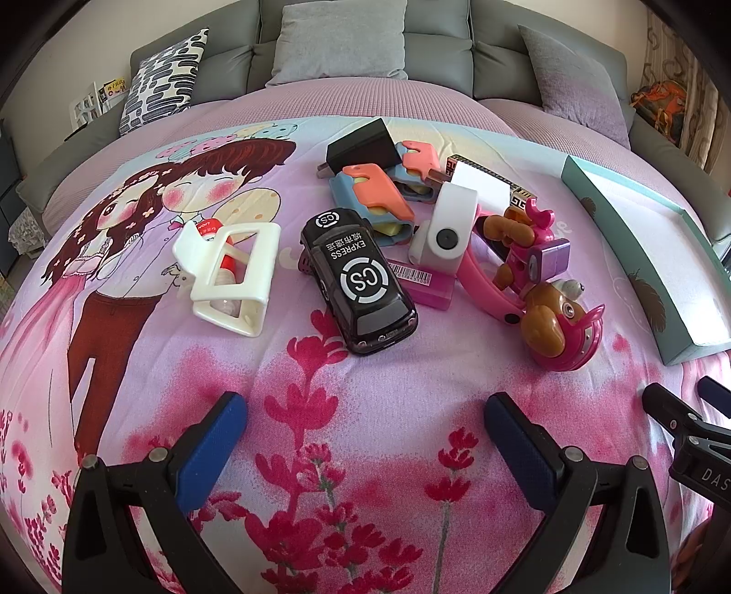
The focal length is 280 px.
Could you estimate how far the bedspread @ [366, 389] is from the camera (cm)?
Answer: 10.8 cm
Estimate depth: the black toy car @ [359, 279]. I need it in cm.
Answer: 10.4 cm
Estimate the distance between the camera and the spot at [354, 201]. I need it in cm.
Answer: 15.7 cm
What is the depth value of the spot at [386, 373] (cm)?
Answer: 11.2 cm
How far off is the spot at [392, 324] from whoever took this picture (cm)?
Answer: 10.6 cm
Please give distance of the bedspread @ [366, 389] from the black toy car @ [359, 279]. I need it in cm.
Answer: 4.3 cm
